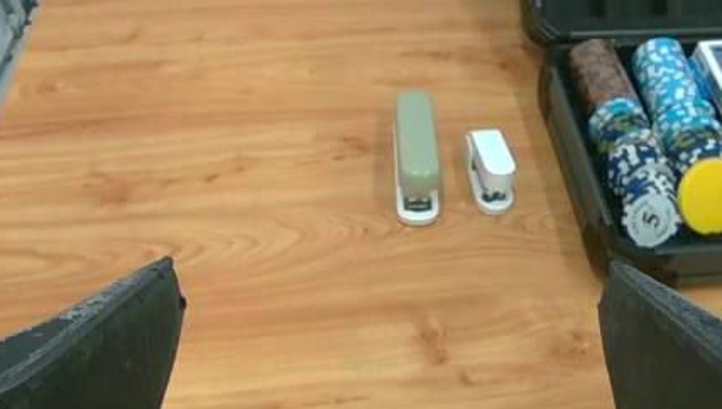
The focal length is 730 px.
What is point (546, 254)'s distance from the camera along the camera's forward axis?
495mm

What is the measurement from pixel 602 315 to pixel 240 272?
0.370m

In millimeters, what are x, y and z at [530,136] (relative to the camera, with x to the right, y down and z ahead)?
(134, -54, 571)

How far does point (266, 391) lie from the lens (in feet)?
1.429

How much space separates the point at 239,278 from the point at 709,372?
1.357 feet

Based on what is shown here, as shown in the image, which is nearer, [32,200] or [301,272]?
[301,272]

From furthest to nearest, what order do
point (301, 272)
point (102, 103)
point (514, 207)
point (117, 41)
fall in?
point (117, 41), point (102, 103), point (514, 207), point (301, 272)

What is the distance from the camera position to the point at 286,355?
1.476ft

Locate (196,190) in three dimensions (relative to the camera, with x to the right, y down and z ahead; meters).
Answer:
(-0.119, -0.011, 0.541)

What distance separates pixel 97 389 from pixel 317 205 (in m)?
0.421

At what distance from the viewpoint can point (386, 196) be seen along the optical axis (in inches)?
20.98

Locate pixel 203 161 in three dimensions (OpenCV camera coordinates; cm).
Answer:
(-11.8, -3.3, 56.0)

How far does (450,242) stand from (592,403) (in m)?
0.141

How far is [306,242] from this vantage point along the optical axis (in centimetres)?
50.6

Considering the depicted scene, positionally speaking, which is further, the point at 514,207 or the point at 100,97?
the point at 100,97

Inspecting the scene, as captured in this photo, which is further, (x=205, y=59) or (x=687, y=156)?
(x=205, y=59)

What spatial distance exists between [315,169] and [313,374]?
0.555ft

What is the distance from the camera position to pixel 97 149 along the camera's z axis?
1.874ft

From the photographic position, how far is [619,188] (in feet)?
1.580

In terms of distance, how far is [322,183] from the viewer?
1.781 ft

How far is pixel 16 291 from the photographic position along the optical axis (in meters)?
0.486

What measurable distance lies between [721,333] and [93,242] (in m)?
0.471

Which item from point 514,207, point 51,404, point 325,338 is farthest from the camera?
point 514,207
